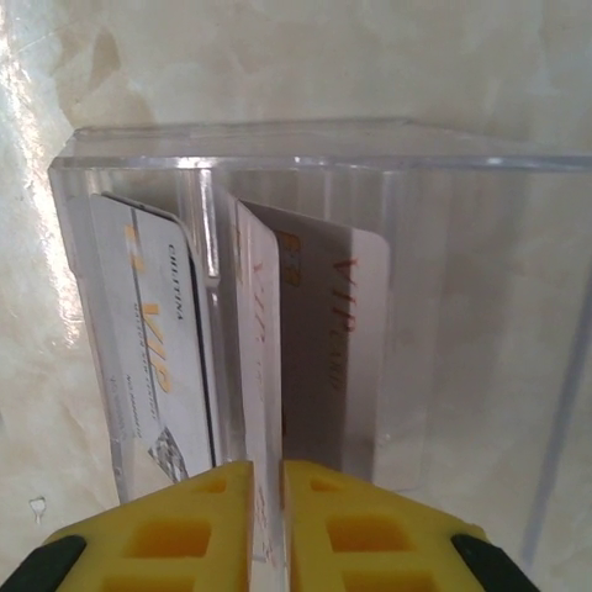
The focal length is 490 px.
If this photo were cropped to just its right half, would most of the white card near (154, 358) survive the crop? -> no
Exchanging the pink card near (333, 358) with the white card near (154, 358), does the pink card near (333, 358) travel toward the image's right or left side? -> left
